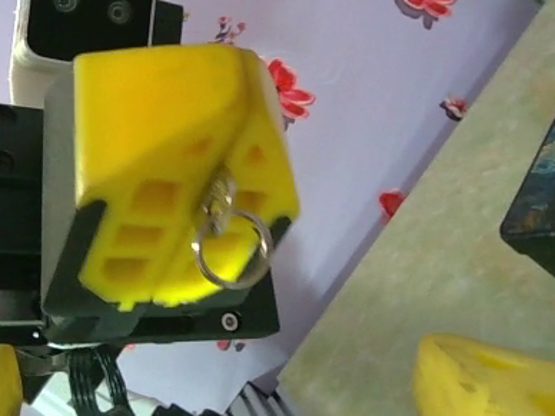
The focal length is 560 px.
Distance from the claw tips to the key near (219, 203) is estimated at 0.03 m.
